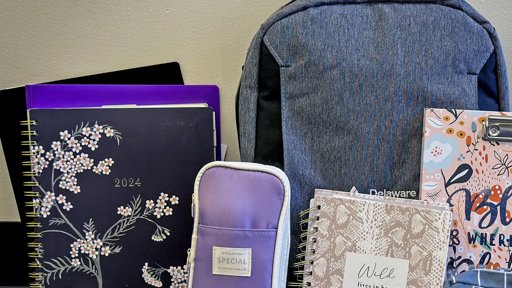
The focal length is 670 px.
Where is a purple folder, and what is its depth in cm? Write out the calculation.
Position in the image: (123, 97)
Endpoints: (26, 92), (219, 103)
Apparent size = √((219 - 26)² + (103 - 92)²) = 193 px
Actual size ≈ 24.0 cm
Distance = focal length × actual size / apparent size = 670 × 24.0 / 193 = 83.3 cm
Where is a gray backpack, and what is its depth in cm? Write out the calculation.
Position in the image: (363, 80)
Endpoints: (240, 147), (481, 16)
Apparent size = √((481 - 240)² + (147 - 16)²) = 274 px
Actual size ≈ 31.3 cm
Distance = focal length × actual size / apparent size = 670 × 31.3 / 274 = 76.5 cm
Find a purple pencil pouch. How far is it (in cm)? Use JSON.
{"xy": [237, 261], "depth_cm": 69.7}
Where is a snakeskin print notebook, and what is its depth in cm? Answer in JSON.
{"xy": [370, 283], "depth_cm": 70.5}
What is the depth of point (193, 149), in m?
0.827
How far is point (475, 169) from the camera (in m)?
0.737
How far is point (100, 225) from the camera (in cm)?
81.6
